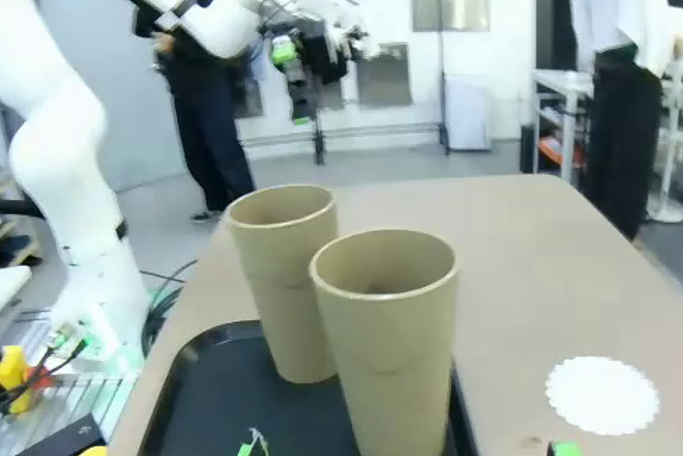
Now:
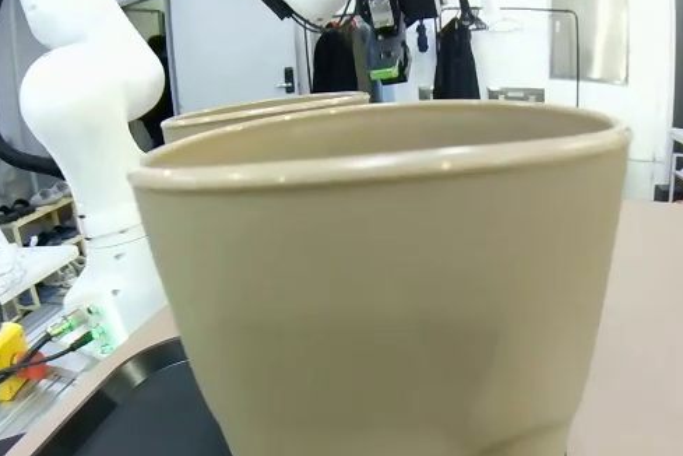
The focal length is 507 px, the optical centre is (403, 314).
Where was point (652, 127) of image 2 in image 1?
[516, 69]
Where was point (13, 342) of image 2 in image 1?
[19, 361]
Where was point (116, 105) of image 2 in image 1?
[89, 154]
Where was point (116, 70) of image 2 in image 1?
[83, 126]
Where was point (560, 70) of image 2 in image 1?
[423, 24]
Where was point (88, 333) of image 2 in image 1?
[82, 341]
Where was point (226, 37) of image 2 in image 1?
[98, 25]
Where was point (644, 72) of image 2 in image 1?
[506, 18]
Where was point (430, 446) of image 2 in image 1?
[411, 349]
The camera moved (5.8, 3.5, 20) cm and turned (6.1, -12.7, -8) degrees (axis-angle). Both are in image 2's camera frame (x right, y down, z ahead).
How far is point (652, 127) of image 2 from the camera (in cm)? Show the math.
Match in image 1: (516, 69)
Lens distortion: too large to triangulate
Depth by eye ≈ 341.8 cm
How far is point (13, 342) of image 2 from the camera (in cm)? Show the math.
Match in image 1: (19, 361)
Lens distortion: too large to triangulate
Depth by eye ≈ 51.9 cm
